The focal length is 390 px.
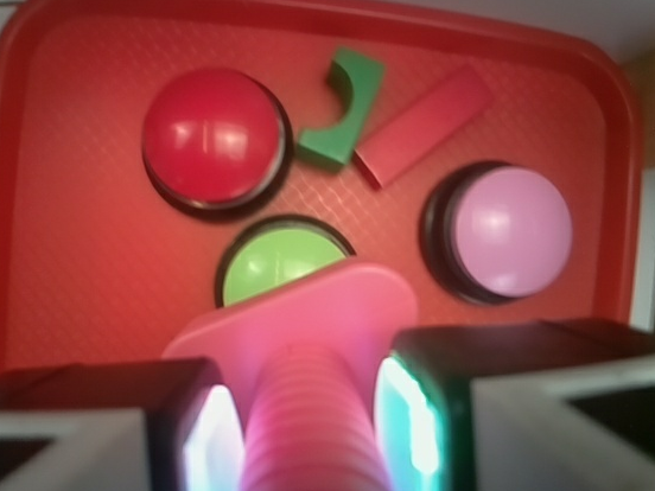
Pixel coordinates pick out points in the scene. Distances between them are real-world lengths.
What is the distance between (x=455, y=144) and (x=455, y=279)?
8.7 centimetres

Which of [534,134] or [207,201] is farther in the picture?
[534,134]

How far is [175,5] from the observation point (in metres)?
0.225

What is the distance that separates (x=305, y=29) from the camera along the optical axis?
23.8 centimetres

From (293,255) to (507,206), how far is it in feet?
0.394

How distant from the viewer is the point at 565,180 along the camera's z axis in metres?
0.260

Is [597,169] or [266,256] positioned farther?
[597,169]

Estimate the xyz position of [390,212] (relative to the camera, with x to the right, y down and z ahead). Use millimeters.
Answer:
(40, -20, 246)

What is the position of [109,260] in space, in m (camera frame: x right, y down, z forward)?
(-0.131, 0.009, 0.227)

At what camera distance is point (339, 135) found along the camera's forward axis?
213mm

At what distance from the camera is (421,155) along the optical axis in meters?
0.234

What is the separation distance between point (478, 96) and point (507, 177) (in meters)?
0.057

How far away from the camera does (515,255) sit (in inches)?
8.59

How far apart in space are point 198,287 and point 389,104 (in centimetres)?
16.3

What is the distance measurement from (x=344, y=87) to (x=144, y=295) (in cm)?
17.2

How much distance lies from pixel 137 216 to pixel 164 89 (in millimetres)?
77

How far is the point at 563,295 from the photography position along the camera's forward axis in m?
0.262

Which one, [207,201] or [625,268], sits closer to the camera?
[207,201]

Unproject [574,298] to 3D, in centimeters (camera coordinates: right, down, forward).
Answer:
(16.7, 3.6, 26.3)

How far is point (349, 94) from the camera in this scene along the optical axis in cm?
22.2

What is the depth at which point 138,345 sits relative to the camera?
0.754ft
